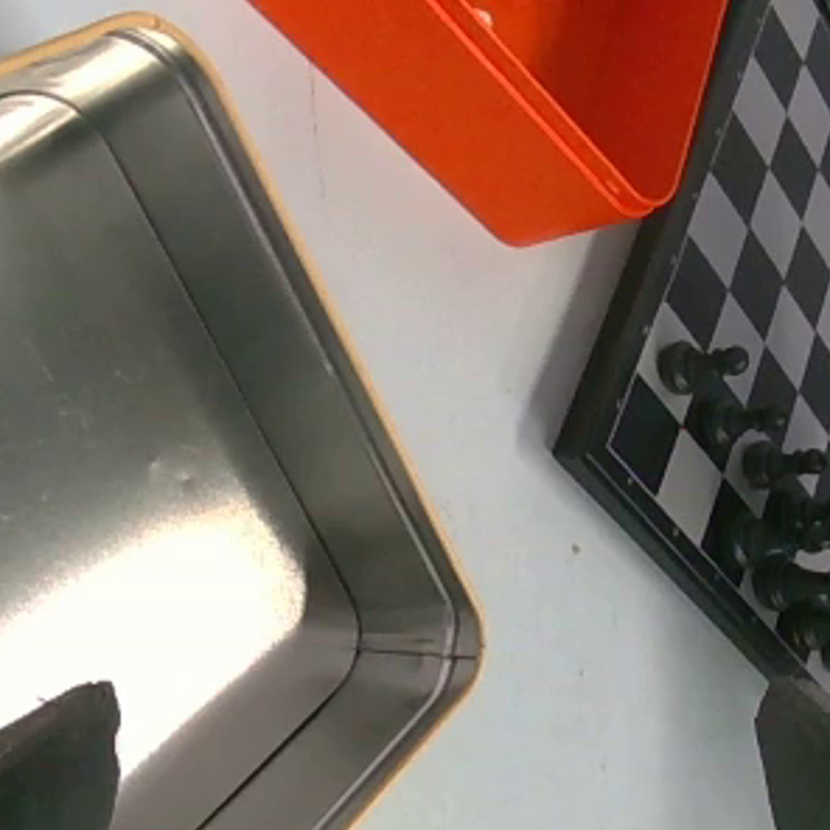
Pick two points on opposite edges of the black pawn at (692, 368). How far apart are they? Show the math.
Physical size ≈ 3.1 cm
Edges: (660, 368), (744, 368)
Size in the image = 744 - 660 = 84 px
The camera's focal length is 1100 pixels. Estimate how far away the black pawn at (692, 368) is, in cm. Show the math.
Distance = focal length * physical size / size in the image = 1100 * 3.1 / 84 = 40.6 cm
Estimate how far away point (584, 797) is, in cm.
42.1
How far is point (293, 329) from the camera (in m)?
0.271
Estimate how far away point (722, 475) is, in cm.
45.6
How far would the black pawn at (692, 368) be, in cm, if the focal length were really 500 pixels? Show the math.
Distance = focal length * physical size / size in the image = 500 * 3.1 / 84 = 18.5 cm
